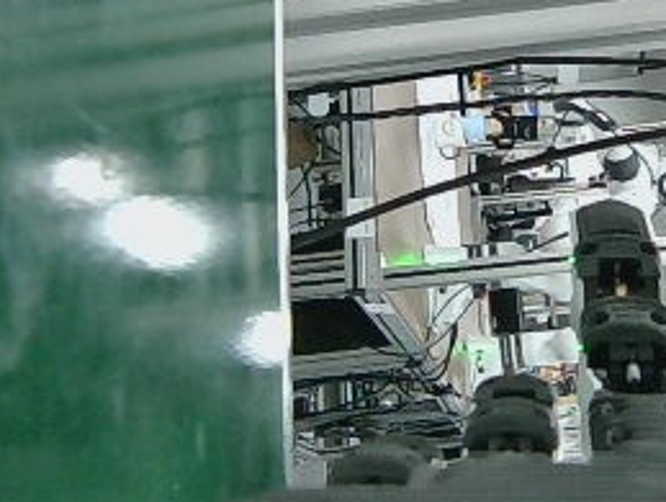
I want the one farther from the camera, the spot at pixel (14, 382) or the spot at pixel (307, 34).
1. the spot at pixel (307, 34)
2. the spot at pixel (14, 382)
1. the spot at pixel (307, 34)
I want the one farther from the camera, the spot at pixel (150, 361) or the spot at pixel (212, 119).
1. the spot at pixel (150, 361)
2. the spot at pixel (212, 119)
2. the spot at pixel (212, 119)
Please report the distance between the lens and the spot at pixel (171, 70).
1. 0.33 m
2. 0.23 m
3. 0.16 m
2. 0.23 m
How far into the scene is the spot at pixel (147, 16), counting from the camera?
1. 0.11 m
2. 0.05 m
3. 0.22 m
3. 0.22 m
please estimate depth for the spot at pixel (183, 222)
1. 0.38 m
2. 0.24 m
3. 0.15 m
2. 0.24 m
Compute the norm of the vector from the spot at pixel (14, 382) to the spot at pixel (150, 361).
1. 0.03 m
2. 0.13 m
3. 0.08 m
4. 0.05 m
4. 0.05 m
